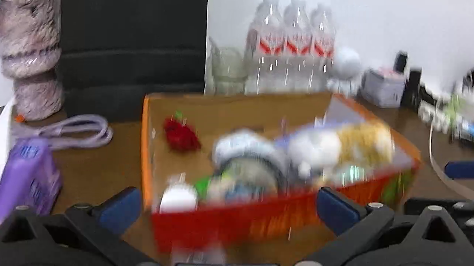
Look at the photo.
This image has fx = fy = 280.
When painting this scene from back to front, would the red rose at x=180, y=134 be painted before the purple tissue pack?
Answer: yes
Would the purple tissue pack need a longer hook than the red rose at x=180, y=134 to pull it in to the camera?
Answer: no
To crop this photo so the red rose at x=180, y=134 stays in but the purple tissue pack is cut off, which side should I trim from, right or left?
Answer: left
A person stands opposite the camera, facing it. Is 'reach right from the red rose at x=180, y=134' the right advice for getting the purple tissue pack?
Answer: yes
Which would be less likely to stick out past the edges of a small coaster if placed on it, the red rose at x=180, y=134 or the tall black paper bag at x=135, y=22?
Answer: the red rose
